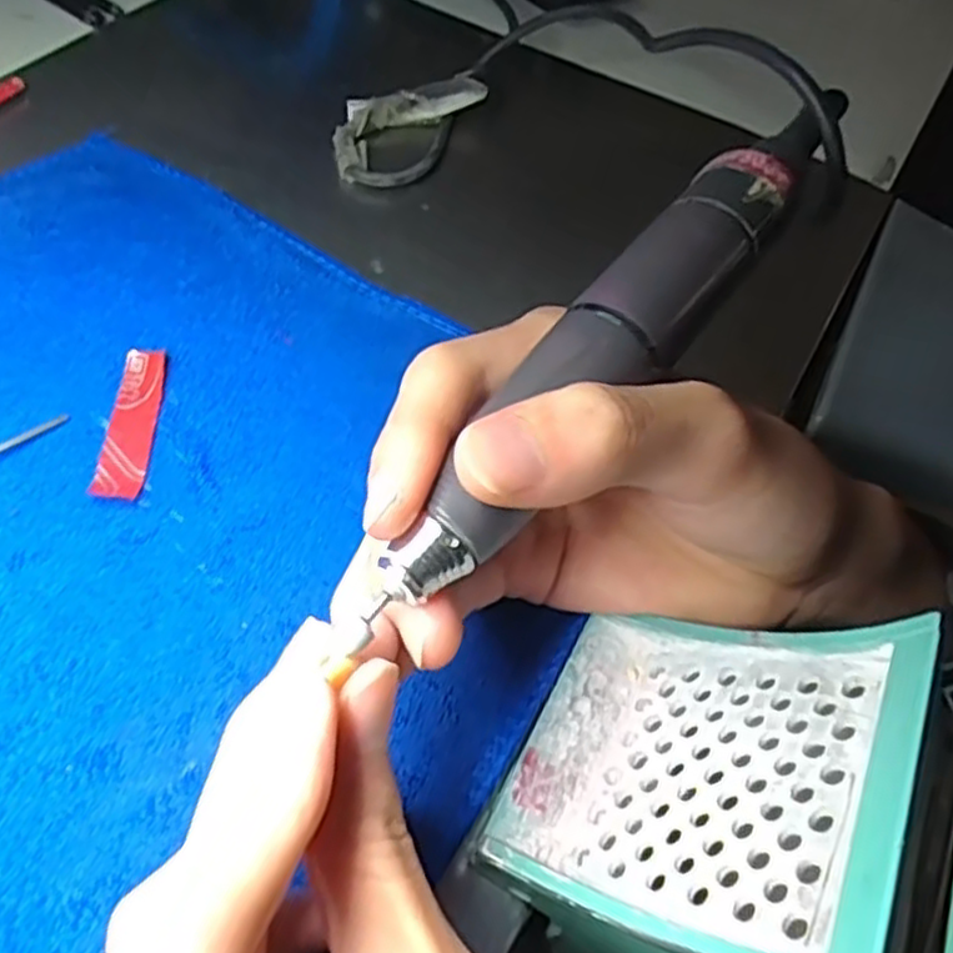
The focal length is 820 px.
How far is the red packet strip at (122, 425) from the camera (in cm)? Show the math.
Edge pixels: (155, 351), (113, 500)
Real size ≈ 4.9 cm
Size in the image = √((155 - 113)² + (500 - 351)²) = 155 px
Depth = focal length · real size / size in the image = 820 · 4.9 / 155 = 25.9 cm
